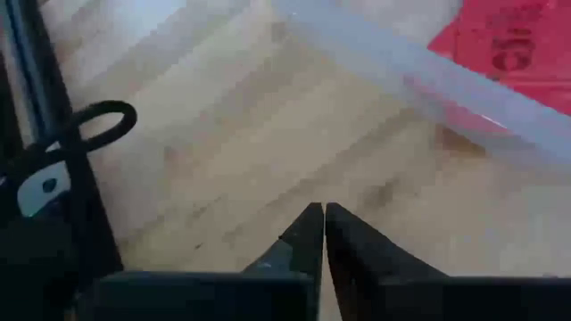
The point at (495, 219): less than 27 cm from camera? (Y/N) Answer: Y
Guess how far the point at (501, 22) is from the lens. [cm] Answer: It's 15.4 cm away.
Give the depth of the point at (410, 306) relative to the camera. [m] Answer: Looks like 0.040 m.
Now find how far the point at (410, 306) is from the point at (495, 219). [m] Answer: Just about 0.123 m.
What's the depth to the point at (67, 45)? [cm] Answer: I'd say 26.0 cm.
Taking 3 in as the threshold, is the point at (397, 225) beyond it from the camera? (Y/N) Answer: Y
